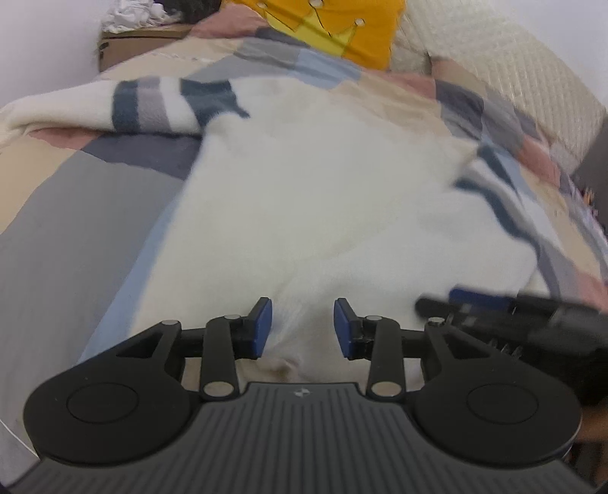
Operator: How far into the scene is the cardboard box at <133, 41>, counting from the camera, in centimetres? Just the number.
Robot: 71.6
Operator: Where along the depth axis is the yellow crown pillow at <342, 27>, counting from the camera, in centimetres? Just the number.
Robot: 75.3
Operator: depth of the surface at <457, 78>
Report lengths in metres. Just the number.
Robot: 0.790
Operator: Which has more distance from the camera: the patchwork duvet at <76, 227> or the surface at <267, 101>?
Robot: surface at <267, 101>
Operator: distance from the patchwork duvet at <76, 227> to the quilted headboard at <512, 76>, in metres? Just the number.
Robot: 1.414
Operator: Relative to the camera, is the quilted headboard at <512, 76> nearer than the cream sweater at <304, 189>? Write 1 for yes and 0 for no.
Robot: 0
